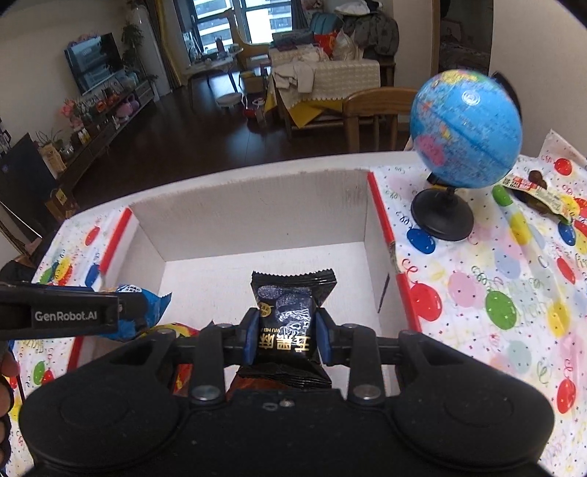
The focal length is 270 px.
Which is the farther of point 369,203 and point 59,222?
point 59,222

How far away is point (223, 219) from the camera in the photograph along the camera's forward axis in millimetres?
308

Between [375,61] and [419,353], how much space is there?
75.55 inches

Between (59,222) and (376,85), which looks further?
(59,222)

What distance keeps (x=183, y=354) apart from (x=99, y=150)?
3.174 metres

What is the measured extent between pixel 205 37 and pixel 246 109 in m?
2.722

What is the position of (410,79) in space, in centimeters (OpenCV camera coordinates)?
(87.7, -122.3, 154.8)

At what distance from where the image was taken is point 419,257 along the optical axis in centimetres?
30.7

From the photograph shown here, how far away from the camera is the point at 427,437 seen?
39 millimetres

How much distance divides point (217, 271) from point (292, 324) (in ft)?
0.748

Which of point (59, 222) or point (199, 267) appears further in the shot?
point (59, 222)

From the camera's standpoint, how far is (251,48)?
3.352 m

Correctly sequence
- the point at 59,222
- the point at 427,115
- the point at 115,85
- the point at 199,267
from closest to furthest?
the point at 427,115
the point at 199,267
the point at 59,222
the point at 115,85

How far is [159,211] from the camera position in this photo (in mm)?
295

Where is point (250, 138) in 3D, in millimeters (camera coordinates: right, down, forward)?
(-313, -911, 2092)

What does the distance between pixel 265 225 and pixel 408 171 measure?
0.266 m

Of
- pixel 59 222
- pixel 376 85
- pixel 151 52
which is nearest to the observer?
pixel 376 85

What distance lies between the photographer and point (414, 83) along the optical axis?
156.8cm

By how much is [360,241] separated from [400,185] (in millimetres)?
138

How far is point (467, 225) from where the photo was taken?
0.318 meters

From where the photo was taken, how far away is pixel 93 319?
4.03 inches

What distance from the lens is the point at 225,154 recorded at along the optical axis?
198.6 centimetres

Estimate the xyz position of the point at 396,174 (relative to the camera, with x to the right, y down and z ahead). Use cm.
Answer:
(17.5, -12.3, 41.0)
